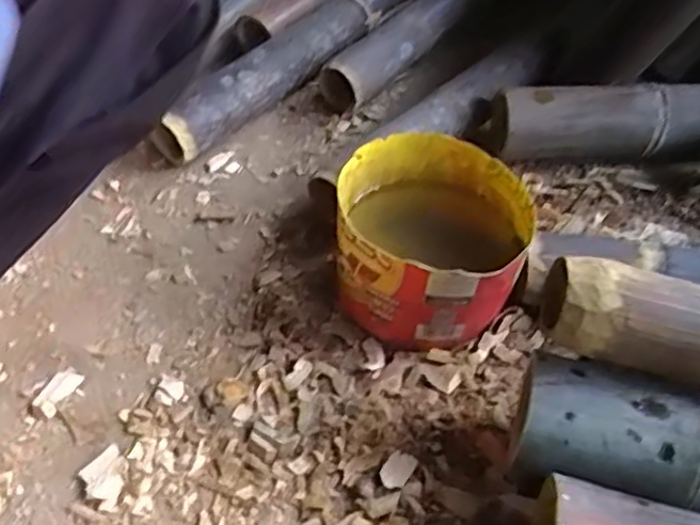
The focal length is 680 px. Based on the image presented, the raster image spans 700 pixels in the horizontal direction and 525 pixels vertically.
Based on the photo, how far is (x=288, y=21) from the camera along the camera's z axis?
815 millimetres

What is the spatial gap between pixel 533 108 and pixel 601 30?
149 millimetres

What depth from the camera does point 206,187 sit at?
67.6cm

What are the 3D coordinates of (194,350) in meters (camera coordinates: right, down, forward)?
(-0.123, 0.070, 0.542)

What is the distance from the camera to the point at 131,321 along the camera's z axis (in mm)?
566

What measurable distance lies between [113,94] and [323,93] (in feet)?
1.318

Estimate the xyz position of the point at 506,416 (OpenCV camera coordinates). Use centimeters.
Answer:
(11.3, 11.1, 49.0)

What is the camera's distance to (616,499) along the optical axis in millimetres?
370

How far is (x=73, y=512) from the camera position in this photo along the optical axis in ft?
1.494

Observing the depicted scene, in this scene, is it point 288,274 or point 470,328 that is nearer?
point 470,328

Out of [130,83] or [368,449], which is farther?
[368,449]

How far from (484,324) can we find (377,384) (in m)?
0.095

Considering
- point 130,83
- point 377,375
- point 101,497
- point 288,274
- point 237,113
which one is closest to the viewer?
point 130,83

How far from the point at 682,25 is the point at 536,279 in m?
0.308

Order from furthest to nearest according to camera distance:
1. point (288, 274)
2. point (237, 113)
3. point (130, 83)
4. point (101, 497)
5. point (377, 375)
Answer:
1. point (237, 113)
2. point (288, 274)
3. point (377, 375)
4. point (101, 497)
5. point (130, 83)

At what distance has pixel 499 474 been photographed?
451 millimetres

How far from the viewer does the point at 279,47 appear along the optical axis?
75.9 centimetres

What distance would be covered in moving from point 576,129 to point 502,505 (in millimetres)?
346

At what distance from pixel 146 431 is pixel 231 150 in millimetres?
321

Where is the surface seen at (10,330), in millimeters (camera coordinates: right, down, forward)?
(-274, 55, 557)

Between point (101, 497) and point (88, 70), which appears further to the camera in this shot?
point (101, 497)

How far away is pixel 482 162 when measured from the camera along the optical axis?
553 mm

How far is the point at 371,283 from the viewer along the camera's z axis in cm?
50.3
